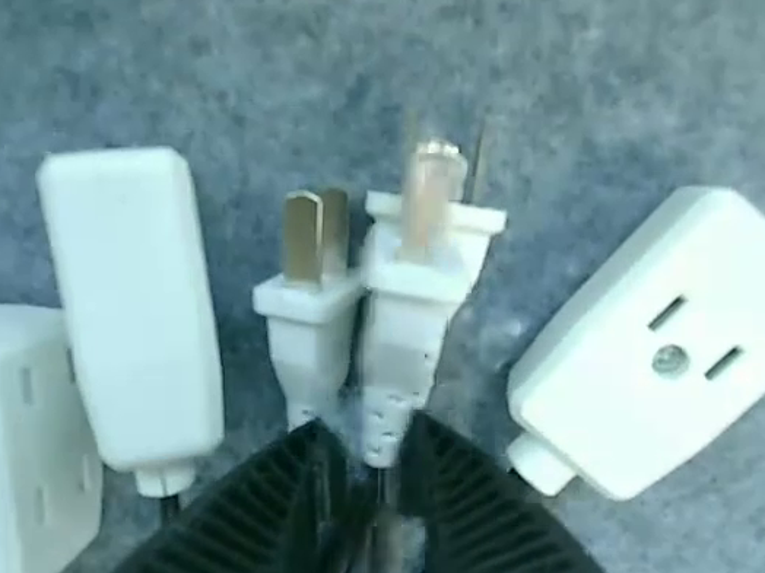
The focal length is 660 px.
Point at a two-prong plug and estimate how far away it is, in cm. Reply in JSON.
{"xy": [311, 306], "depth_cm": 10.6}
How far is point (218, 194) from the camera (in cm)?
12.5
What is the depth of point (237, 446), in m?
0.13
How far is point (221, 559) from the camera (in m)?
0.09
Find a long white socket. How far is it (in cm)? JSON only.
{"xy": [130, 309], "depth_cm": 10.1}
